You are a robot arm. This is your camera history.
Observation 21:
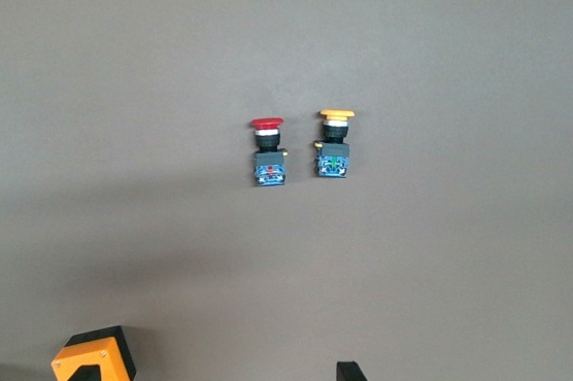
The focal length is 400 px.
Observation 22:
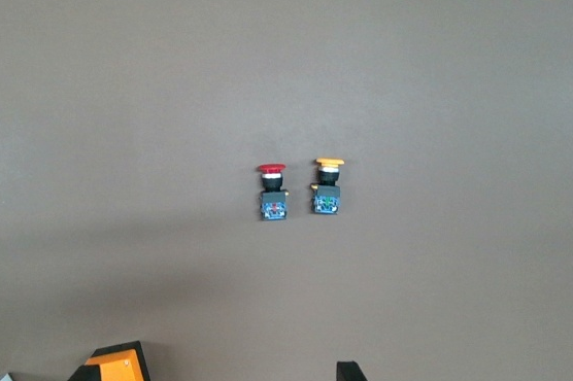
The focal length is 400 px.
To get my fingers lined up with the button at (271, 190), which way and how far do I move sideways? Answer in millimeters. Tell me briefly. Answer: Best guess: 51 mm right.
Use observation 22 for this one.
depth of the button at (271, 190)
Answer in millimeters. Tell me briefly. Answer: About 564 mm.
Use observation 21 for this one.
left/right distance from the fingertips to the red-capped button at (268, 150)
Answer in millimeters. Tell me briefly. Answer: Best guess: 41 mm right.
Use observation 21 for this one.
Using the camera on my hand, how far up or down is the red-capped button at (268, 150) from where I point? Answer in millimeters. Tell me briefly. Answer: Looks like 111 mm up.
